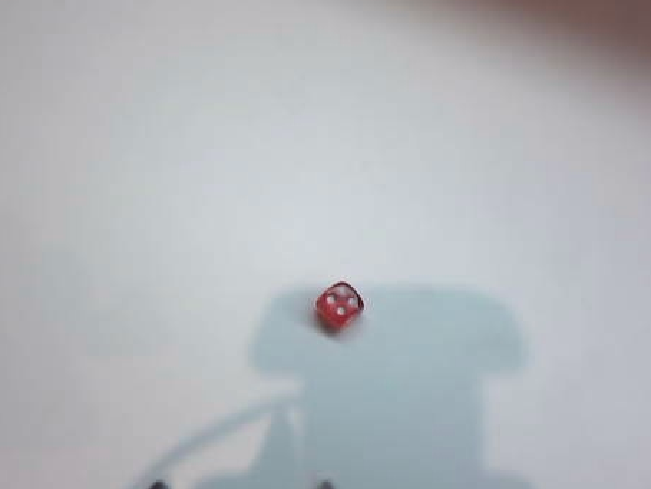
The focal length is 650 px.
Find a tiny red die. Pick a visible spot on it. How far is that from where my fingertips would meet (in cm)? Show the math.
Where the fingertips would meet: at (241, 481), depth ≈ 9.6 cm
Tiny red die: at (337, 304), depth ≈ 20.9 cm
Forward = object depth - fingertip depth = 20.9 - 9.6 = 11.3 cm
Right of the fingertips ≈ 2.0 cm
Down from the fingertips ≈ -1.2 cm
Total distance = √(forward² + right² + down²) = √(11.3² + 2.0² + (-1.2)²) = 11.5 cm
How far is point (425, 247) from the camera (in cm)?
23.0
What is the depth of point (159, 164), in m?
0.242
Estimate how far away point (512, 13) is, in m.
0.272
